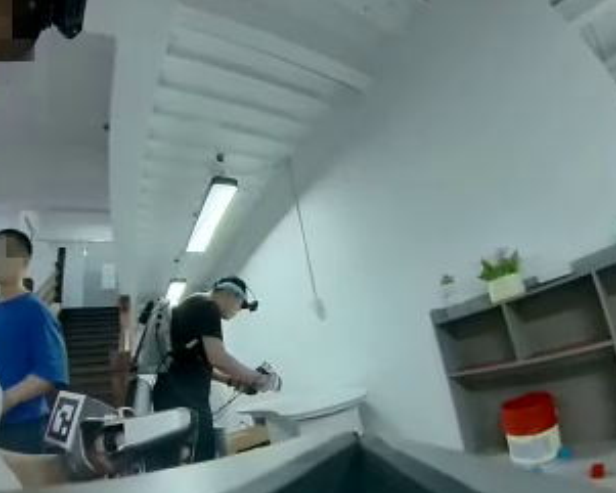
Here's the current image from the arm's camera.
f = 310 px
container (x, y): [531, 424]
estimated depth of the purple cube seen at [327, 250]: purple cube not found
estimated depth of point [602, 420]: 0.6 m
